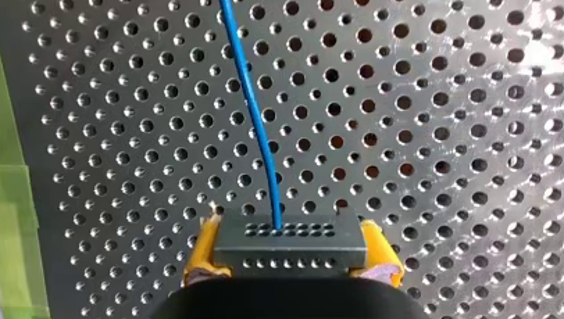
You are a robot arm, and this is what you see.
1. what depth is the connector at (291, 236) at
About 4.2 inches
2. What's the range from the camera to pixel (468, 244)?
About 10.0 inches
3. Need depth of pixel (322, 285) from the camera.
About 3.2 inches
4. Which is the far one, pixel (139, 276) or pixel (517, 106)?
Pixel (139, 276)
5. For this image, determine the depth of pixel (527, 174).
About 9.5 inches
